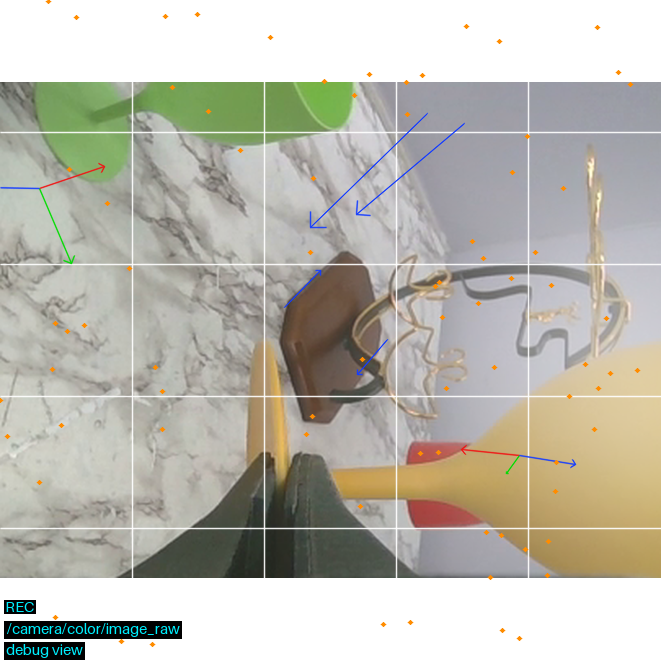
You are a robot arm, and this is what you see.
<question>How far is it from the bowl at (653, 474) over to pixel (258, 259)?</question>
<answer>distance from the bowl at (653, 474) to pixel (258, 259) is roughly 46.1 cm</answer>
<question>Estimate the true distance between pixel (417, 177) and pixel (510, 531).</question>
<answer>A straight line from pixel (417, 177) to pixel (510, 531) would be 91.4 cm long.</answer>
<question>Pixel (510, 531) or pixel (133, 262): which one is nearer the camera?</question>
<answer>In the depth comparison of pixel (510, 531) and pixel (133, 262), the closer one is pixel (510, 531).</answer>
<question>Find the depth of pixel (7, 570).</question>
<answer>The distance from the camera to pixel (7, 570) is 32.6 cm.</answer>
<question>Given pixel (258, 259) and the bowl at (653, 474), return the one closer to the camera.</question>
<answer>In the depth comparison of pixel (258, 259) and the bowl at (653, 474), the closer one is the bowl at (653, 474).</answer>
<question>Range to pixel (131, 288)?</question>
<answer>Pixel (131, 288) sits 43.0 cm from the camera.</answer>
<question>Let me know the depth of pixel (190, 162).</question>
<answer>The distance from the camera to pixel (190, 162) is 50.1 cm.</answer>
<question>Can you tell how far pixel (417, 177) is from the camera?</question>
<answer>Along the camera's viewing axis, pixel (417, 177) is 103.0 cm out.</answer>
